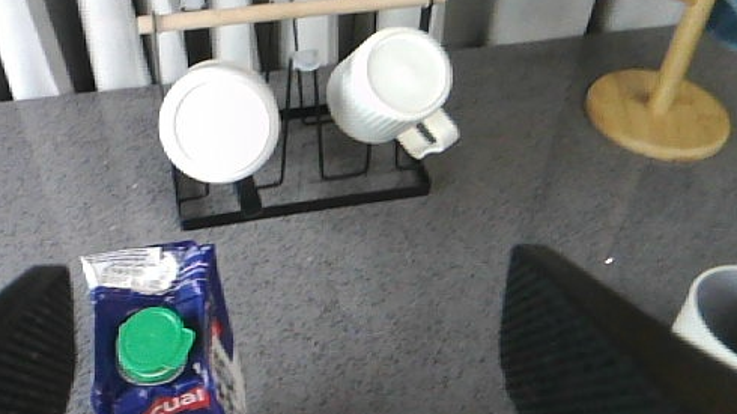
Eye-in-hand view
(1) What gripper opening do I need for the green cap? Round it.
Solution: ~3cm.
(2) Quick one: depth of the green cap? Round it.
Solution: ~33cm.
